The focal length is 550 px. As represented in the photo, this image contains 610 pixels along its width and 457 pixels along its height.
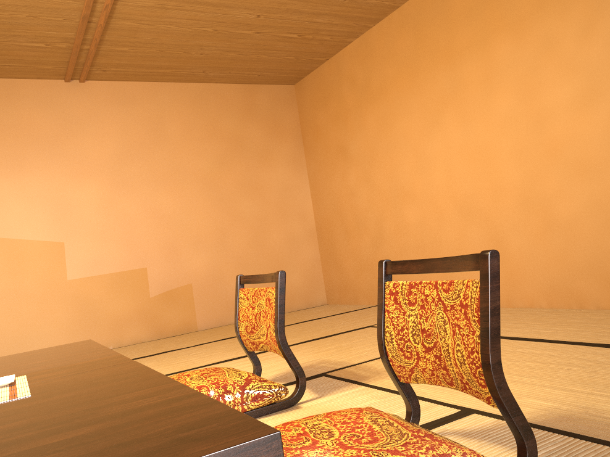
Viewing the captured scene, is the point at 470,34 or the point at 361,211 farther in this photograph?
the point at 361,211

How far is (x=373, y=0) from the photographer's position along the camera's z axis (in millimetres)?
4356

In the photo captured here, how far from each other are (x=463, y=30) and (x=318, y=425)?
344cm

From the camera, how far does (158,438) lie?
0.82m

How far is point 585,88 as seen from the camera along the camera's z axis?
3232 millimetres

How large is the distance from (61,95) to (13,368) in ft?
12.4

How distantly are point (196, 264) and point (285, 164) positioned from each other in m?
1.50

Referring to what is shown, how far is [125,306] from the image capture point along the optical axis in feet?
16.7

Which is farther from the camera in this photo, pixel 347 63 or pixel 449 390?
pixel 347 63

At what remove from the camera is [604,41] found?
310 centimetres

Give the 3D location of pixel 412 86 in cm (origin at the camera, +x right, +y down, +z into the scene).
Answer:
(89, -117, 452)

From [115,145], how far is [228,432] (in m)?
4.83

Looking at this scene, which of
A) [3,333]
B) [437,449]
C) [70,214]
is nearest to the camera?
[437,449]

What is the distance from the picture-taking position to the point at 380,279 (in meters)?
1.63

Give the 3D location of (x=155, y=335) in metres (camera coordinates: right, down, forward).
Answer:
(-1.42, 1.02, 5.17)

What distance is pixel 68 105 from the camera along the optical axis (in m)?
5.04

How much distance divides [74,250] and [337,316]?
243 cm

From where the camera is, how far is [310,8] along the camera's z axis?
4347mm

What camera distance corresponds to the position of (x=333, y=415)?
4.73 feet

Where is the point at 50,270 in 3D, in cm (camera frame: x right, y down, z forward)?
(-224, 37, 481)

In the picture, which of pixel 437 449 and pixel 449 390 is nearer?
pixel 437 449

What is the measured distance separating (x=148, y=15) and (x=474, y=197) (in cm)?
276

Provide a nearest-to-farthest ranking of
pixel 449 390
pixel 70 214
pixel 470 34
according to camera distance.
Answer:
1. pixel 449 390
2. pixel 470 34
3. pixel 70 214
